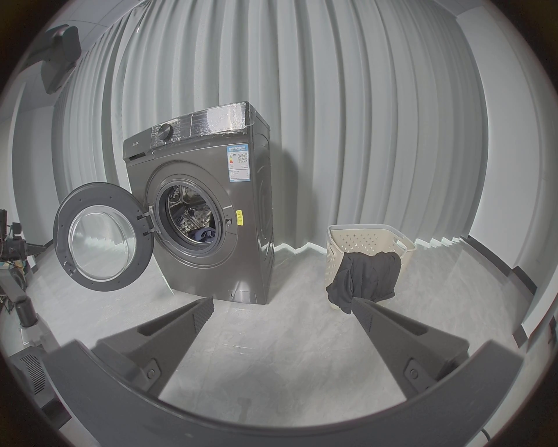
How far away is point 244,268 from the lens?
60.1cm

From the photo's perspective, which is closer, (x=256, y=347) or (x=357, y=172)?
(x=256, y=347)

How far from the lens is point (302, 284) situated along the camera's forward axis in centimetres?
84.6

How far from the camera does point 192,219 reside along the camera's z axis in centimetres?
88.7

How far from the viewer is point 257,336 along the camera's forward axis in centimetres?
56.3

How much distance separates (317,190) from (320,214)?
0.177 meters

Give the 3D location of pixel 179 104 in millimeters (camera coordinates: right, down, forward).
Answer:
(-696, -831, 758)

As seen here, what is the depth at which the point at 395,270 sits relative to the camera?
495mm

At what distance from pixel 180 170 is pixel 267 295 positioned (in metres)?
0.679

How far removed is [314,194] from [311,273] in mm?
556

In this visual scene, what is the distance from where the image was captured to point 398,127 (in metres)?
0.787

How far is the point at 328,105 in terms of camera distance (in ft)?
2.527

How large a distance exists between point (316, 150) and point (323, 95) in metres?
0.375

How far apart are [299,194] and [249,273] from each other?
61.2 cm

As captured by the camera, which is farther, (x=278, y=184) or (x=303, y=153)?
(x=278, y=184)

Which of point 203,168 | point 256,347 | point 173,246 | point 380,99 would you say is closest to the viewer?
point 203,168

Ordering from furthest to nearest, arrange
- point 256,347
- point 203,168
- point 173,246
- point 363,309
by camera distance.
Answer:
point 173,246, point 256,347, point 203,168, point 363,309

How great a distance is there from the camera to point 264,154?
610 millimetres

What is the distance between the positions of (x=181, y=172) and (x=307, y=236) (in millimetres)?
981

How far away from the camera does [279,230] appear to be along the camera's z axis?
3.760ft

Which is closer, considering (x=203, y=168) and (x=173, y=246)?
(x=203, y=168)

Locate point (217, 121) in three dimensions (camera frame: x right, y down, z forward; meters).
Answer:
(-0.185, -0.301, 0.378)

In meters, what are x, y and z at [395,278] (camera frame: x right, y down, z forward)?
(0.478, 0.228, 0.505)
